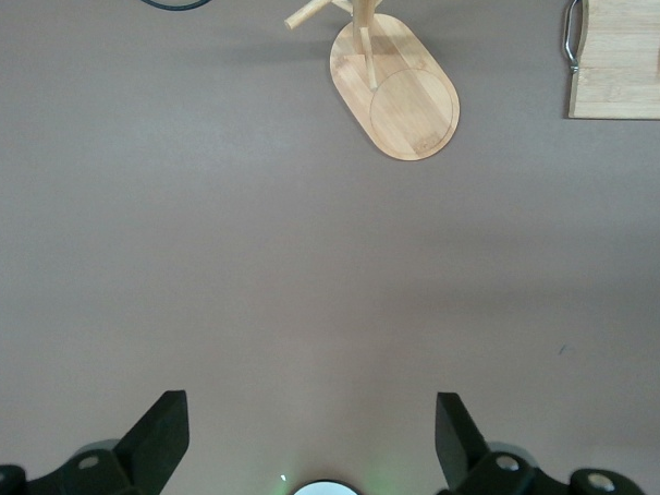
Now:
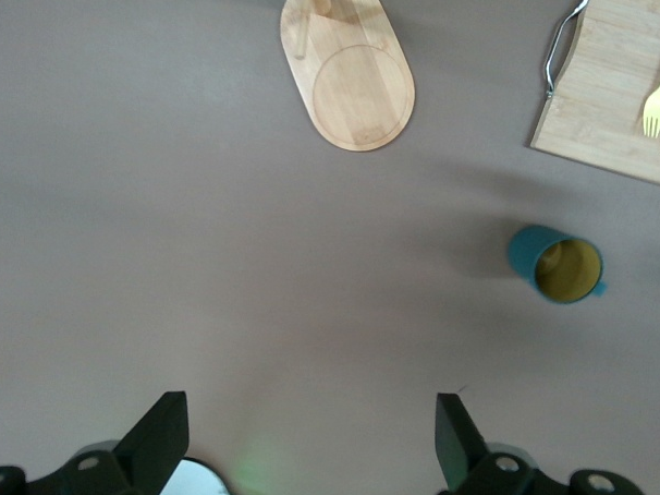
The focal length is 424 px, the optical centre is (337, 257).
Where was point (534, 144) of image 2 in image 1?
[572, 114]
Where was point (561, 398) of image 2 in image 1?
[657, 336]
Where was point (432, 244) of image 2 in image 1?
[503, 224]
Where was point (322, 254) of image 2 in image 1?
[408, 257]
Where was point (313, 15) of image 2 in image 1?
[356, 56]
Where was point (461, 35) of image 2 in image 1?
[485, 40]
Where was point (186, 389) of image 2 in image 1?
[309, 414]
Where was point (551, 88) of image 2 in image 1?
[575, 63]
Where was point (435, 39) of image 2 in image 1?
[463, 49]
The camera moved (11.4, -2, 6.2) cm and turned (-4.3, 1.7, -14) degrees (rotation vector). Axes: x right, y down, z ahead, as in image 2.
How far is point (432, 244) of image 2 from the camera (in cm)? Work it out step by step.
In image 1: (503, 224)
Lens distortion: small
Without the rotation = (503, 224) rotated by (4.3, -1.7, 14) degrees = (496, 232)
Disparity in x = 496 - 432 = 64 px
Pixels from centre = 496 - 337 = 159 px
Depth = (focal length · move right - pixels from centre · move ahead) / disparity = (424 · 11.4 - 159 · 6.2) / 64 = (4833.6 - 985.8) / 64 = 3847.8 / 64 = 60.1 cm
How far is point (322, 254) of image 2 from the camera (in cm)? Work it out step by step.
In image 1: (408, 257)
Lens distortion: small
Without the rotation = (408, 257) rotated by (4.3, -1.7, 14) degrees = (397, 241)
Disparity in x = 397 - 322 = 75 px
Pixels from centre = 397 - 337 = 60 px
Depth = (focal length · move right - pixels from centre · move ahead) / disparity = (424 · 11.4 - 60 · 6.2) / 75 = (4833.6 - 372) / 75 = 4461.6 / 75 = 59.5 cm
